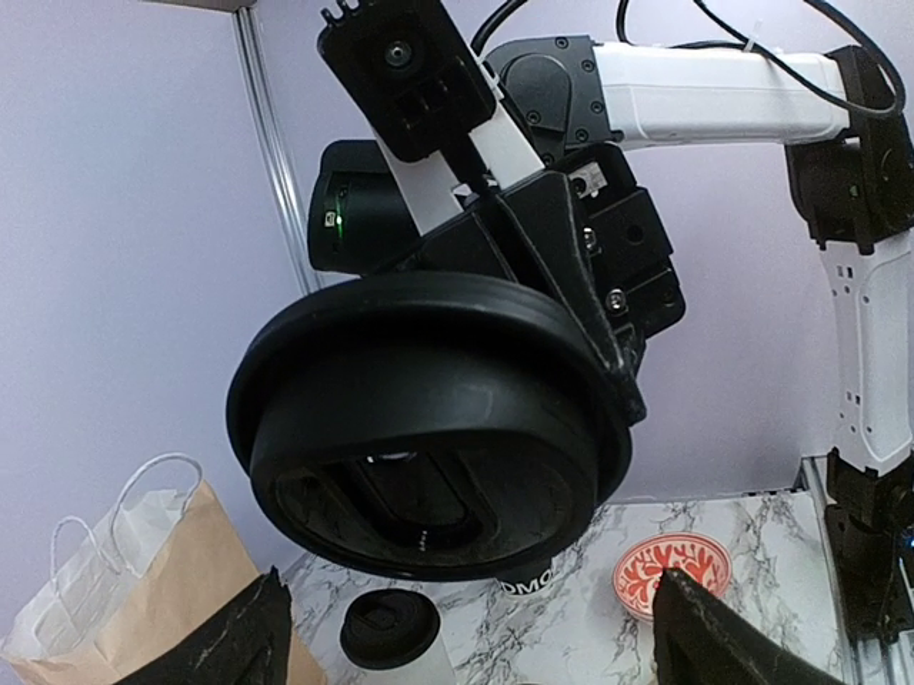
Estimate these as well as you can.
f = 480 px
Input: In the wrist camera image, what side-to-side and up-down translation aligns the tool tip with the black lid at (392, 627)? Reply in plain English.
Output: 6.2 centimeters to the left and 26.2 centimeters down in the gripper's own frame.
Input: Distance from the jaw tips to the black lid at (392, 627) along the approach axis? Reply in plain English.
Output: Roughly 16.0 centimeters ahead of the tips.
